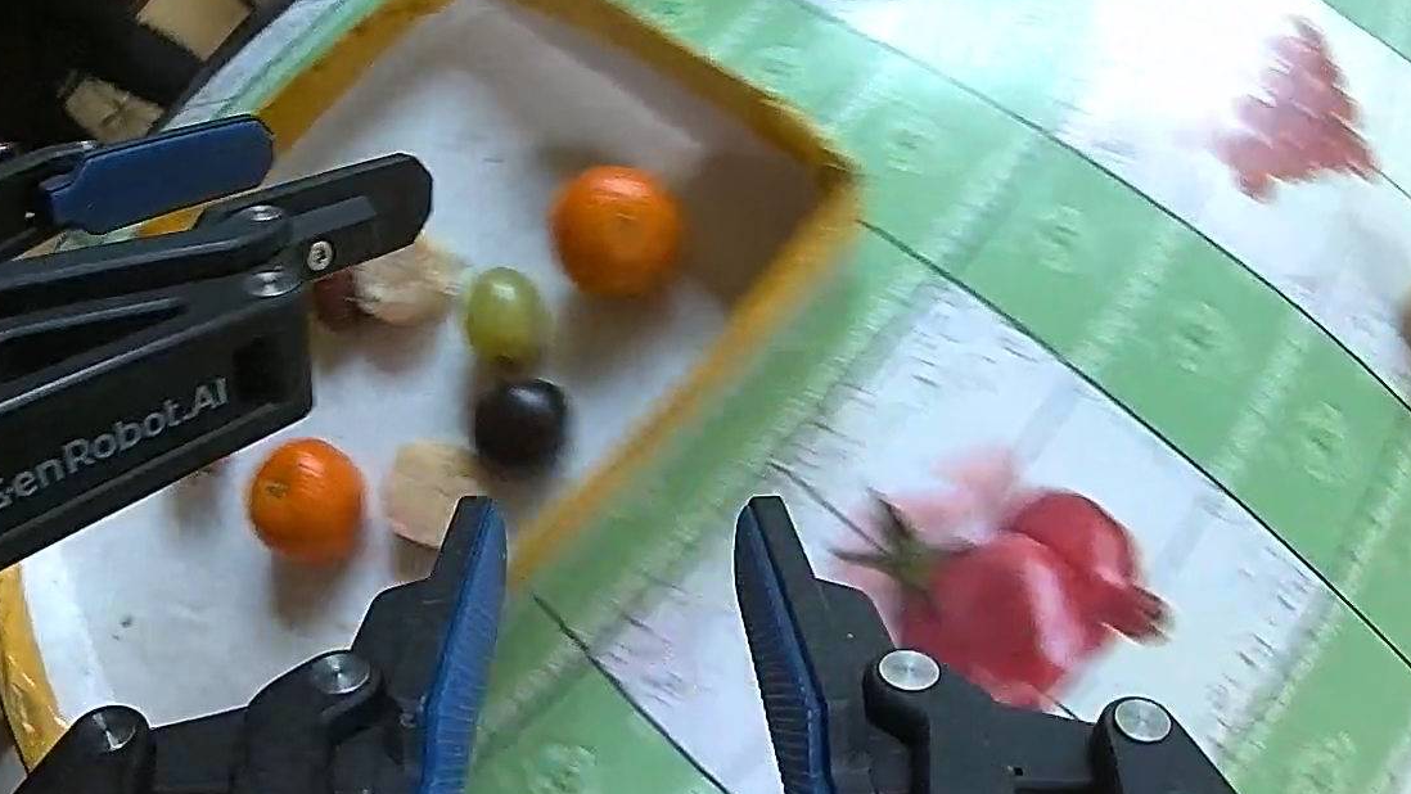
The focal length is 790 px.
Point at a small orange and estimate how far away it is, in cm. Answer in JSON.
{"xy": [617, 224], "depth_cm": 20.3}
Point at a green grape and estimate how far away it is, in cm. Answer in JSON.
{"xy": [504, 305], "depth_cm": 21.6}
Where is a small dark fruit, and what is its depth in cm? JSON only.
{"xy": [518, 420], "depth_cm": 20.1}
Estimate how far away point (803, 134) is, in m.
0.180
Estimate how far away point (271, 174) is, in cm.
27.9
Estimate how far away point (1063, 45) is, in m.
0.214
